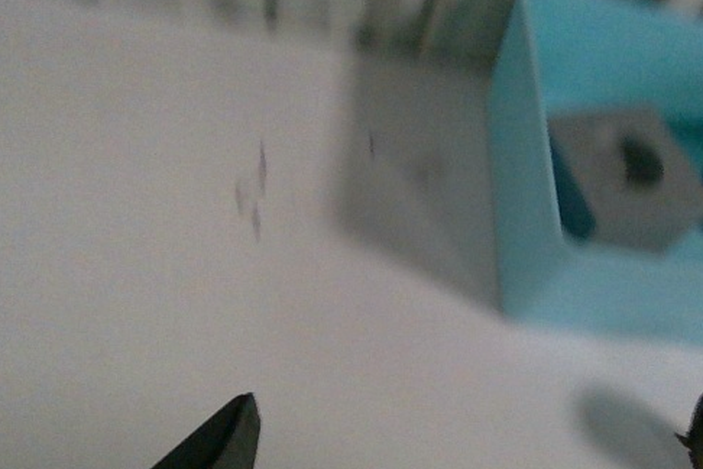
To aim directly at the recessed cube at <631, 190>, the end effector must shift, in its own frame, down.
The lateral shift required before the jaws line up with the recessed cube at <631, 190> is 13.1 cm right.
